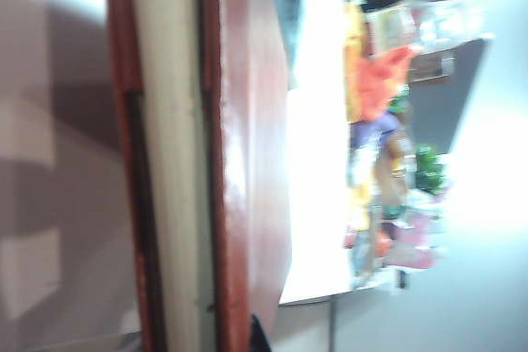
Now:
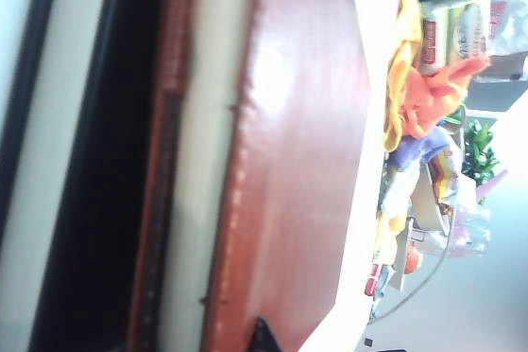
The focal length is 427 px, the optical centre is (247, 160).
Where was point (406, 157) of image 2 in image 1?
[364, 136]
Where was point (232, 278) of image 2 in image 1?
moved
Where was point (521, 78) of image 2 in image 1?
[444, 72]
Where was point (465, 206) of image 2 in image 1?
[423, 208]
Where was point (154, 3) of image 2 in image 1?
out of view
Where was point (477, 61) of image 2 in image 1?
[406, 50]
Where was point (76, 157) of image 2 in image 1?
out of view
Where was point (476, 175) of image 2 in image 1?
[430, 191]
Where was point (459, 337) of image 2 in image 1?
out of view
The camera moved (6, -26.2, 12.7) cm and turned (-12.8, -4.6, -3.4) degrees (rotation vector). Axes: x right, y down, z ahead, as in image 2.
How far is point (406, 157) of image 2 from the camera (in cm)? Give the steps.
Match in image 1: (364, 136)
Lens distortion: small
Without the rotation = (364, 136) rotated by (12.8, 4.6, 3.4) degrees = (411, 44)
Disparity in y = 44 - 157 = -113 px
Pixels from centre = 44 - 160 = -116 px
Depth = (focal length · move down - pixels from centre · move ahead) / disparity = (427 · (-26.2) - (-116) · 12.7) / (-113) = (-11187.4 - (-1473.2)) / (-113) = -9714.2 / (-113) = 86.0 cm
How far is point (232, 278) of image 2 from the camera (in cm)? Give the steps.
Match in image 1: it moved, so can't triangulate
Estimated depth ≈ 7.9 cm
